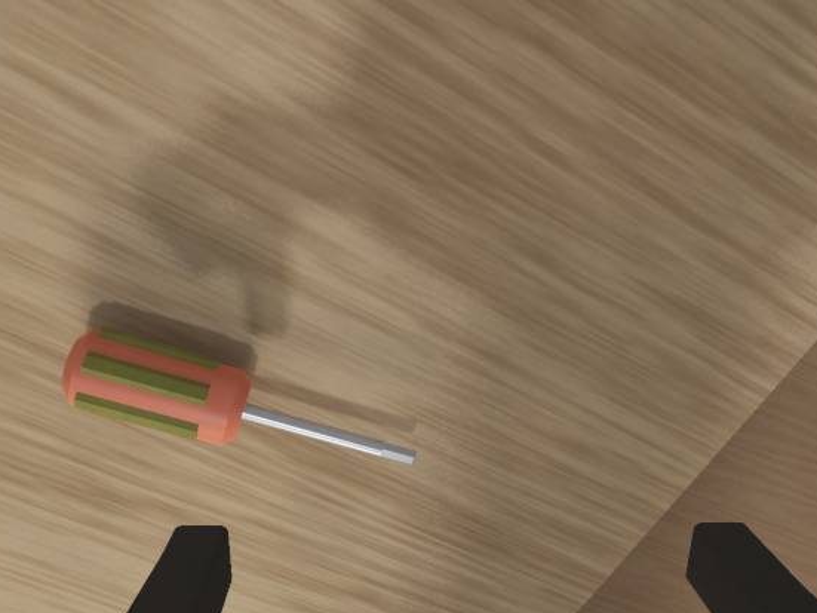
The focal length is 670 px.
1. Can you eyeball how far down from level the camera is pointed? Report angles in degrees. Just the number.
69
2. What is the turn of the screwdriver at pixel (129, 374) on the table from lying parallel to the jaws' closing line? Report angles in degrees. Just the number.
19
